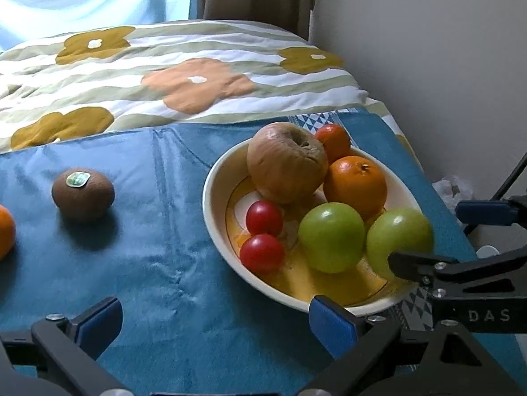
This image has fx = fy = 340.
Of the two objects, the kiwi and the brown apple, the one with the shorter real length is the kiwi.
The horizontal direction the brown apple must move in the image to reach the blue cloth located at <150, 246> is left.
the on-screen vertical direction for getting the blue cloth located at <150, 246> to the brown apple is up
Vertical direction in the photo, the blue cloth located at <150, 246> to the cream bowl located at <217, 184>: up.
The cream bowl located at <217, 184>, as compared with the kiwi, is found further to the right in the image.
